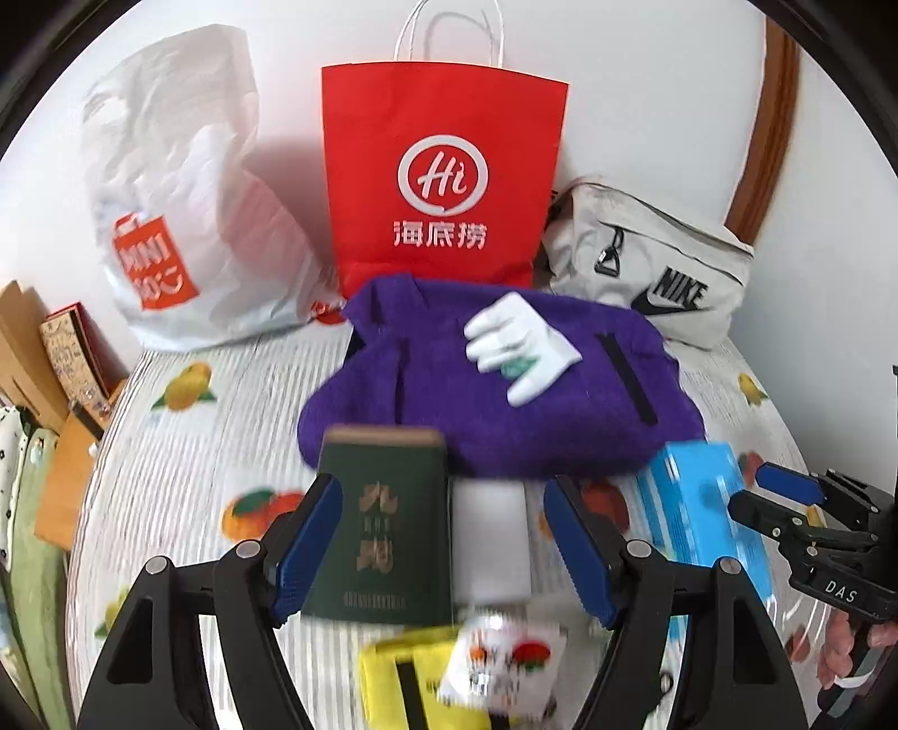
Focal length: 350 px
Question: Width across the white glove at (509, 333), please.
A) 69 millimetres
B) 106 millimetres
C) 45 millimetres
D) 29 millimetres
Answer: A

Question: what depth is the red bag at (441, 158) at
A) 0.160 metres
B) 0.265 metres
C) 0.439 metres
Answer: B

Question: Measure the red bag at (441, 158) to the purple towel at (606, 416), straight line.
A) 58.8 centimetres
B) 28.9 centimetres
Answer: B

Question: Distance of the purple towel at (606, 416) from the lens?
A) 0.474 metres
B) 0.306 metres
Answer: B

